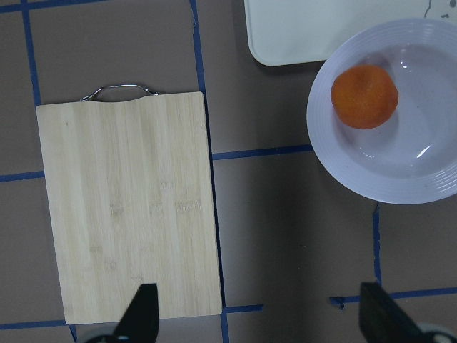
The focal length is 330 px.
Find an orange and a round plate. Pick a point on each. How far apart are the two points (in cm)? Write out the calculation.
Orange: at (364, 96), depth: about 41.0 cm
Round plate: at (402, 161), depth: about 47.8 cm
Gap in the image plane: about 11.3 cm
Depth gap = 47.8 - 41.0 = 6.8 cm
Straight-line distance = sqrt(gap in the image plane^2 + depth gap^2) = sqrt(11.3^2 + 6.8^2) = 13.2 cm
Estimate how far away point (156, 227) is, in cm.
48.9
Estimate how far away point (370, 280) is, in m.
0.506
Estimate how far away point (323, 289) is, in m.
0.508
